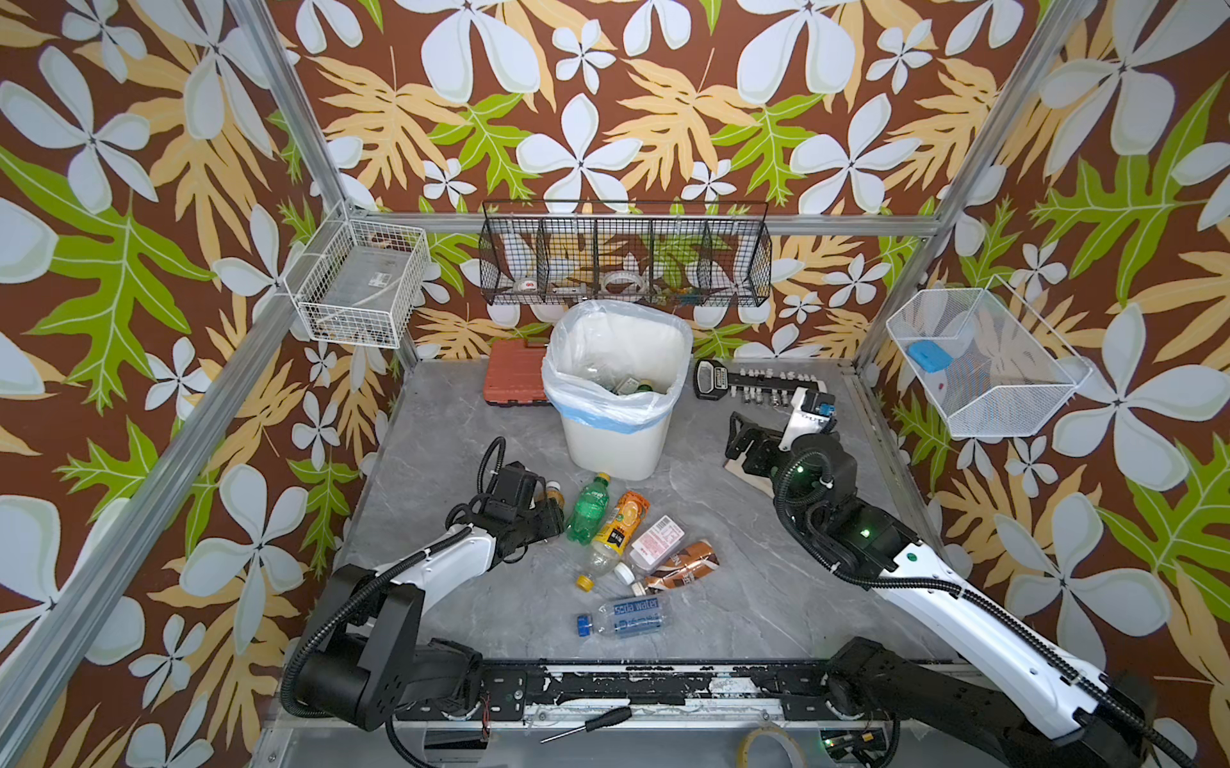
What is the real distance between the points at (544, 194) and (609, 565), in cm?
71.7
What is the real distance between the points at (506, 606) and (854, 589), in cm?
64.2
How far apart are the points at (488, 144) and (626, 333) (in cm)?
42.0
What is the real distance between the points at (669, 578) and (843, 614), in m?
0.32
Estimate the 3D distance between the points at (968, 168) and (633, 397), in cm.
74.9
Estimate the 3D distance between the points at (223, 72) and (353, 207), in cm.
28.3
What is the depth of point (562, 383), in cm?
78.8
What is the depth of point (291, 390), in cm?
80.1
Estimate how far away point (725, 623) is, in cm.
82.9
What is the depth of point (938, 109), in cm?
79.8
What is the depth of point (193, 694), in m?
0.61
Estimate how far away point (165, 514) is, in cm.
53.2
